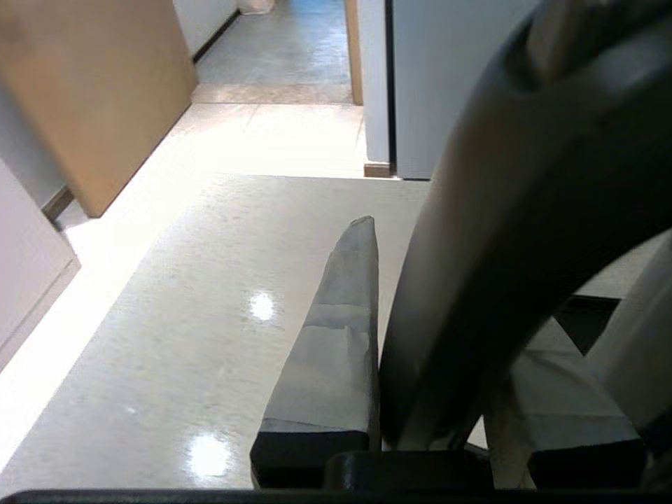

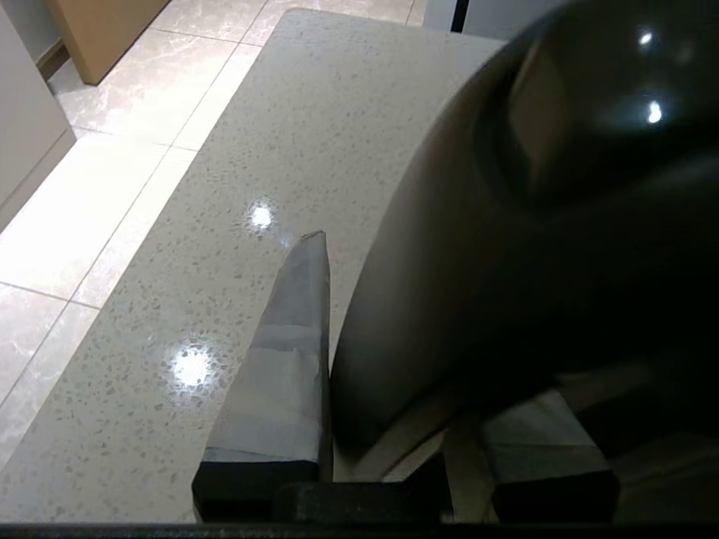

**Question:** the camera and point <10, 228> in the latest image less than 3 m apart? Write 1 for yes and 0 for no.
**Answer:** 1

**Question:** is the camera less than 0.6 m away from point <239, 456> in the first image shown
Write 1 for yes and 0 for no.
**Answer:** 1

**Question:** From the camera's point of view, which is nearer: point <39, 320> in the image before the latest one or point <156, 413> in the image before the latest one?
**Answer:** point <156, 413> in the image before the latest one

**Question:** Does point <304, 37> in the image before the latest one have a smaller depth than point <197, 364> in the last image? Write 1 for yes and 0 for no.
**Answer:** 0

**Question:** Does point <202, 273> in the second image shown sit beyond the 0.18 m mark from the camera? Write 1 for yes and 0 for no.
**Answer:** 1

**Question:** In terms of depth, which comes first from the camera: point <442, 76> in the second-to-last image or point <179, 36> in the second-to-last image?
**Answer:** point <442, 76> in the second-to-last image

